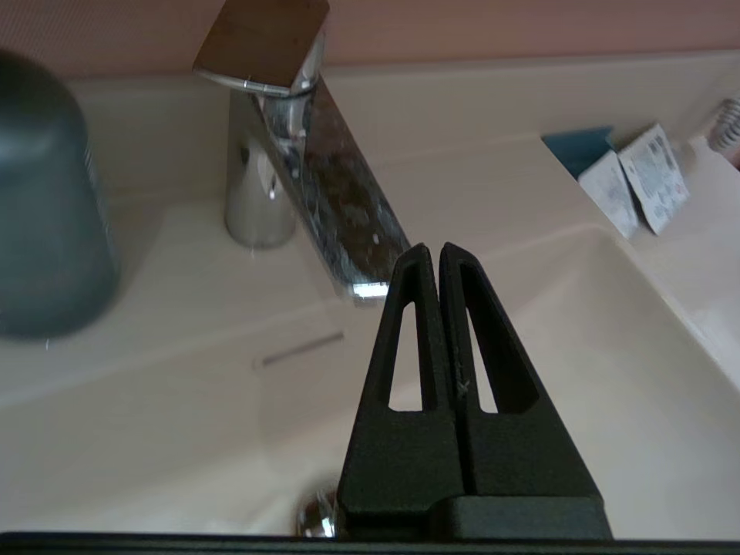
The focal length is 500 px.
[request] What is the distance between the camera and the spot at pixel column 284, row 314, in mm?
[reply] Around 321 mm
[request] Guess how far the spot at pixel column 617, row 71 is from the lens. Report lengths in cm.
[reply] Around 45.7 cm
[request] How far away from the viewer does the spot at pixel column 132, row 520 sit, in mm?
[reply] Around 332 mm
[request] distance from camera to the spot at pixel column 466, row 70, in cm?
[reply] Around 37.8 cm
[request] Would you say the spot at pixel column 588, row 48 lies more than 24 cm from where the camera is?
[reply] Yes
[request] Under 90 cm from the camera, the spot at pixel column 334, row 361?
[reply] Yes
